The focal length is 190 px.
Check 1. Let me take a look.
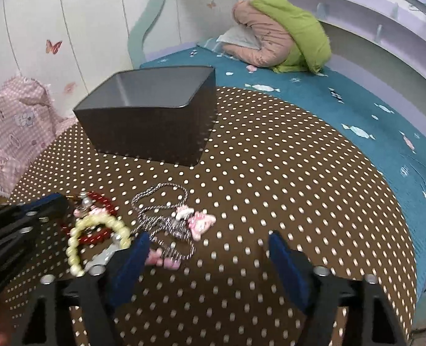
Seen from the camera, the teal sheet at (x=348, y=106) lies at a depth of 0.77 m.
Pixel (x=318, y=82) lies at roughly 0.93 m from the camera.
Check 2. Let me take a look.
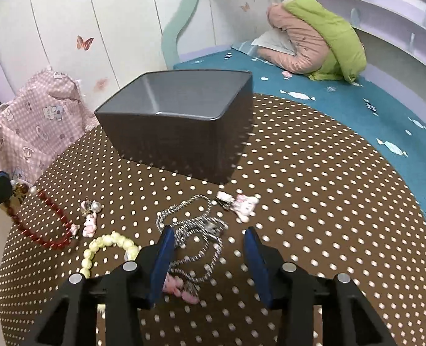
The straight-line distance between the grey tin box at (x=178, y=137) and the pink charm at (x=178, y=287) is 0.11 m.
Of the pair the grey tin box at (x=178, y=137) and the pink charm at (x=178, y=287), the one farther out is the grey tin box.
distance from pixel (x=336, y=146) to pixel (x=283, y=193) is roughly 0.10 m
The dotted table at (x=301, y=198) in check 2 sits 0.15 m from the camera.
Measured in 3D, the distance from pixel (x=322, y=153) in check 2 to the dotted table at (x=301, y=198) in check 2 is 0.07 m.
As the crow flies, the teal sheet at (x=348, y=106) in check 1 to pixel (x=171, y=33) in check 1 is 1.29 m.
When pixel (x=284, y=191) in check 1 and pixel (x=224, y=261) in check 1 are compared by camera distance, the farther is pixel (x=284, y=191) in check 1.
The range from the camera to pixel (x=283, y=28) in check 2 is 0.87 m.
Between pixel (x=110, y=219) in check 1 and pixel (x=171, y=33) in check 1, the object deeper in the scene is pixel (x=171, y=33) in check 1.
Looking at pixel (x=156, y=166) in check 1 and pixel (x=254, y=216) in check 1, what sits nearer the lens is pixel (x=254, y=216) in check 1.
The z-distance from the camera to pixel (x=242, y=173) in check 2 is 0.18 m.
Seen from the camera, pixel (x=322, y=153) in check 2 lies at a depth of 0.18 m.
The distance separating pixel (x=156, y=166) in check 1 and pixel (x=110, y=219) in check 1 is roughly 0.08 m.
